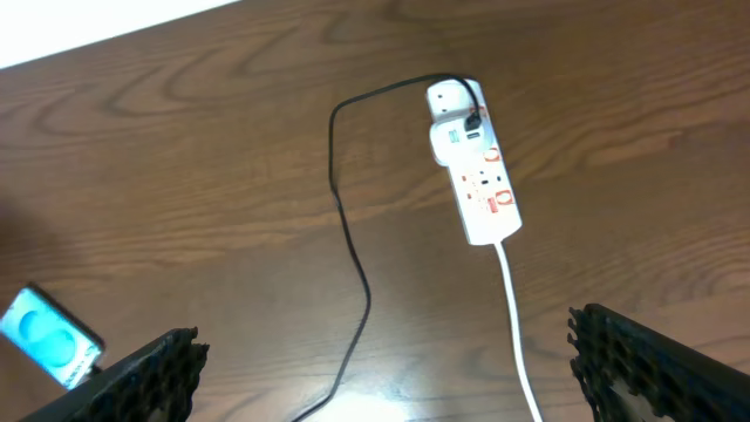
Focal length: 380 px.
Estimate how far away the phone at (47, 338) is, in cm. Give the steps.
Actual size ~ 7.1 cm
Endpoints: (32, 358), (68, 314)
Size in the image = sqrt((68 - 32)**2 + (358 - 314)**2) = 57 px
Depth = focal length * actual size / size in the image = 380 * 7.1 / 57 = 47.3 cm
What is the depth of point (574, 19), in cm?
49.0
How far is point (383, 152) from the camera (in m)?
0.494
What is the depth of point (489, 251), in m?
0.466
